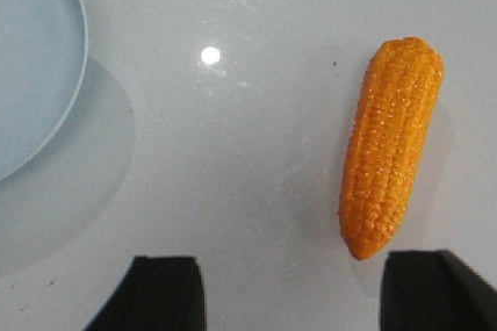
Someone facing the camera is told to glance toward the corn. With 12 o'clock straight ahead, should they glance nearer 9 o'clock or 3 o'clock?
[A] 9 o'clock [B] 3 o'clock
[A]
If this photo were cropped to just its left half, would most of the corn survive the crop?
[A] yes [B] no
[B]
